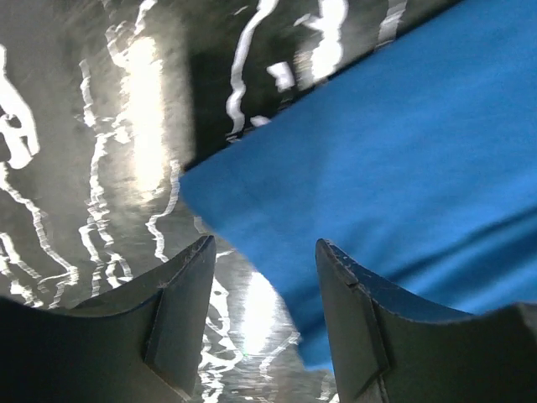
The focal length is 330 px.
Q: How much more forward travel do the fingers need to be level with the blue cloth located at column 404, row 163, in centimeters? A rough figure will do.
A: 4cm.
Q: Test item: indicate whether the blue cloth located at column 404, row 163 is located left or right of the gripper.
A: Right.
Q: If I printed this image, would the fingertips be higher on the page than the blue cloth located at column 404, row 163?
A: No.
